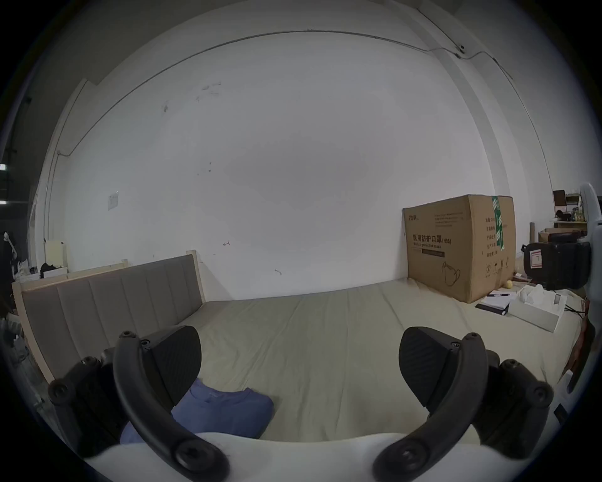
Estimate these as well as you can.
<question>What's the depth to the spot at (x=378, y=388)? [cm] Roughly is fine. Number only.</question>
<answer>31</answer>
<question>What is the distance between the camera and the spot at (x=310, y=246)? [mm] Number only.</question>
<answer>1140</answer>
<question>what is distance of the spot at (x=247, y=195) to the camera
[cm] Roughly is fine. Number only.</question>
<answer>112</answer>
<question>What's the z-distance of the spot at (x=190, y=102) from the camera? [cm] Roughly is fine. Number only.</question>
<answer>107</answer>
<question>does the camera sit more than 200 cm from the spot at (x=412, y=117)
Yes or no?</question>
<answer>no</answer>
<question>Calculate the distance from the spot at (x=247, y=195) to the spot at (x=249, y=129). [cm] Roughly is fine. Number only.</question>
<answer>51</answer>
